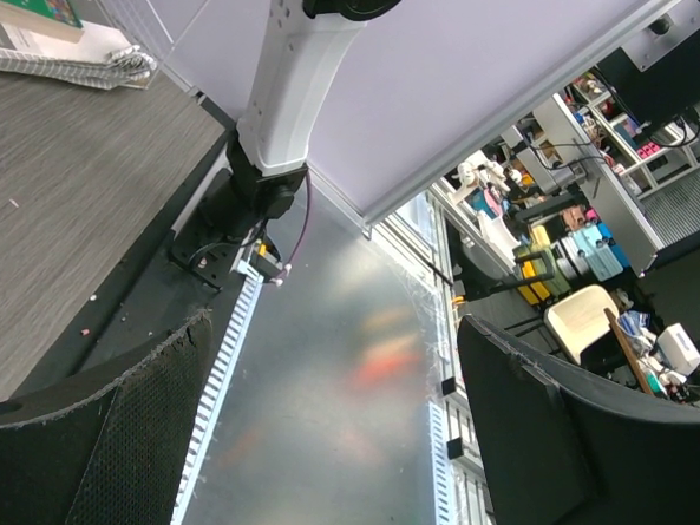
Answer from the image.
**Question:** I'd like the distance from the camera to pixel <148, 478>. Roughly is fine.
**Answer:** 9 centimeters

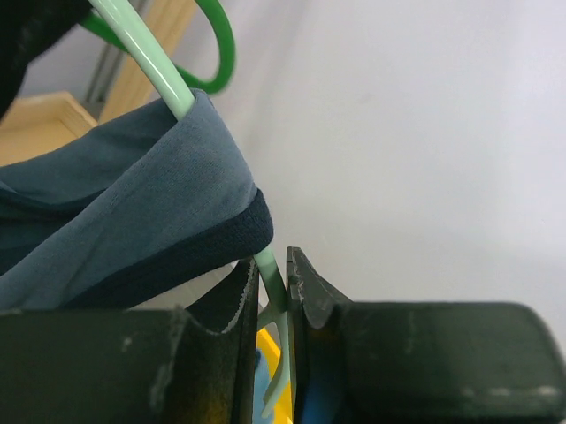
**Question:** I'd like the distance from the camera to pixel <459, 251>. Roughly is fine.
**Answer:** 46 centimeters

